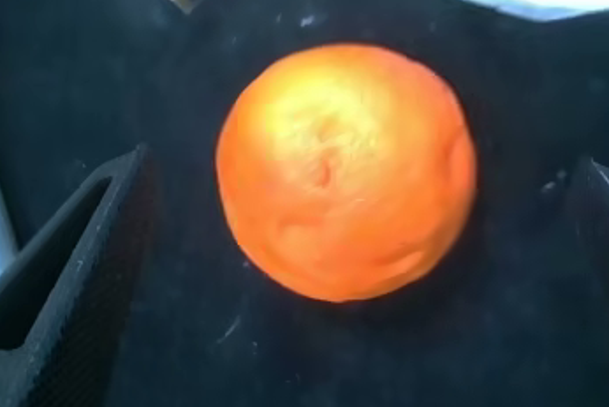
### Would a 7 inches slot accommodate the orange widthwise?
yep

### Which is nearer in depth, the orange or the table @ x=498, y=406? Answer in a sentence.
The closer one is the orange.

